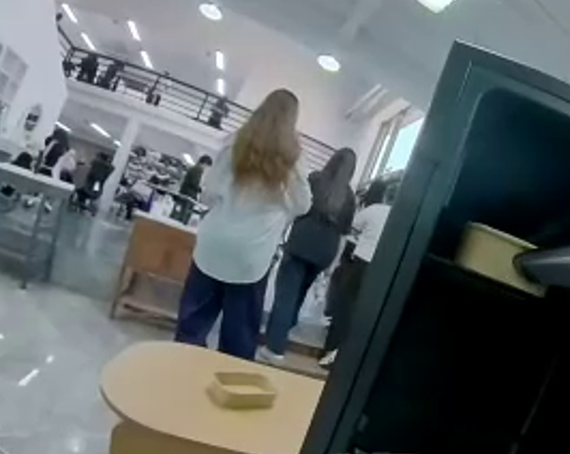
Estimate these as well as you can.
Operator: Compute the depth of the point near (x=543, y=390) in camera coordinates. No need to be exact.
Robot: Around 36 cm
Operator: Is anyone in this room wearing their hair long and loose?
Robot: Yes, a person standing with their back to the camera has long, loose hair.
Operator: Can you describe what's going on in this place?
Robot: This is a bright, busy indoor space with a shiny floor, ceiling lights and a railed upper level. Several people are standing with their backs to the camera, and more people are gathered further back. In the foreground there is a pale rounded table with a small container on it, next to a dark open compartment holding another container.
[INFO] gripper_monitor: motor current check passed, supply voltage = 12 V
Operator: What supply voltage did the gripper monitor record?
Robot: The gripper monitor recorded a supply voltage of 12 V.
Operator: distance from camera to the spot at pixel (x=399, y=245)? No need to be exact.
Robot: Around 22 cm
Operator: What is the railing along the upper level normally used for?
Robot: It is normally used to keep people from falling off the edge of the upper level.
